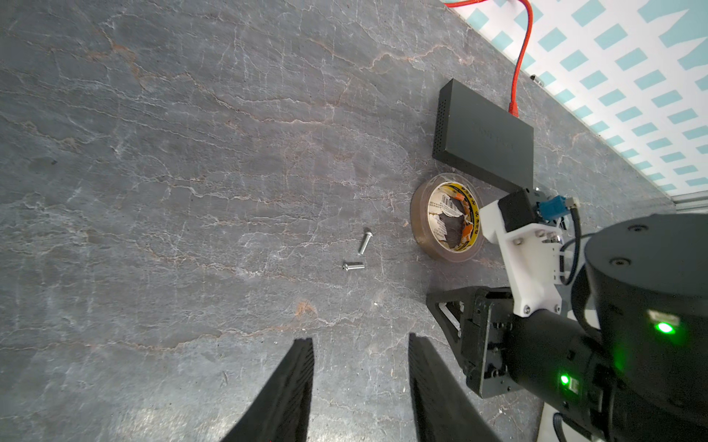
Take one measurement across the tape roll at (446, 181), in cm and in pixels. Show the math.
Actual span: about 9.6 cm
Opposite edges: (441, 174), (449, 261)
Span in the image = sqrt((449 - 441)^2 + (261 - 174)^2) = 87 px
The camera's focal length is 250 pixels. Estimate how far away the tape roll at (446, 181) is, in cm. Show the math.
Distance = focal length * actual span / span in the image = 250 * 9.6 / 87 = 27.6 cm
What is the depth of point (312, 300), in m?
0.23
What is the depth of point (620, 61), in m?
0.42
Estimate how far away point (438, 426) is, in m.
0.06
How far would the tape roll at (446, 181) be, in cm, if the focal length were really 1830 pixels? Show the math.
Distance = focal length * actual span / span in the image = 1830 * 9.6 / 87 = 201.9 cm
